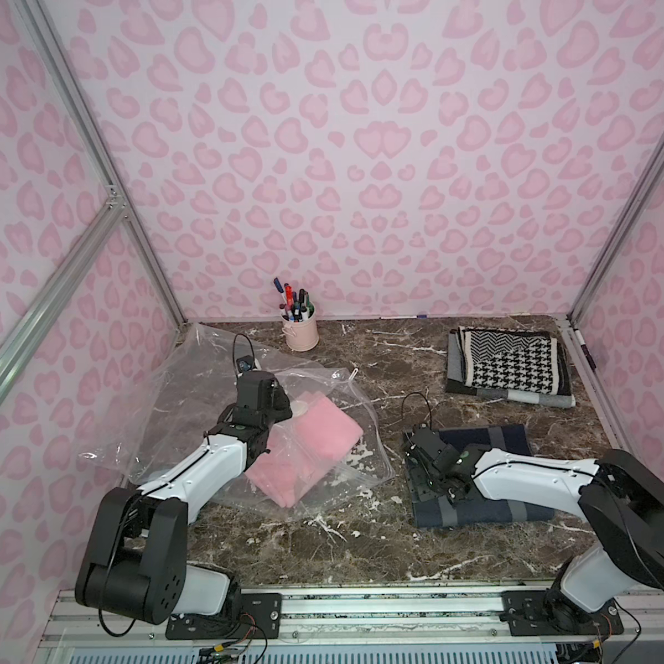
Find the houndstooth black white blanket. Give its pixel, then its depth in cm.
(494, 358), 106.3 cm
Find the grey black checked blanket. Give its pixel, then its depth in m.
(564, 398), 1.022 m
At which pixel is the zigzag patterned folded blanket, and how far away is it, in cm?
(473, 341), 108.9 cm
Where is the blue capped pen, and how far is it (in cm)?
(276, 283), 108.6 cm
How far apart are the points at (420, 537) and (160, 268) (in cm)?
93.3
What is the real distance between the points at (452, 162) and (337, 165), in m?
0.261
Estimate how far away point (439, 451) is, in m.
0.712
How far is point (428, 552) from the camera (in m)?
0.824
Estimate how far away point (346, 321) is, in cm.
122.7
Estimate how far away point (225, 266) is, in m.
1.134
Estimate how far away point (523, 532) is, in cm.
84.9
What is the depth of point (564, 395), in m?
1.026
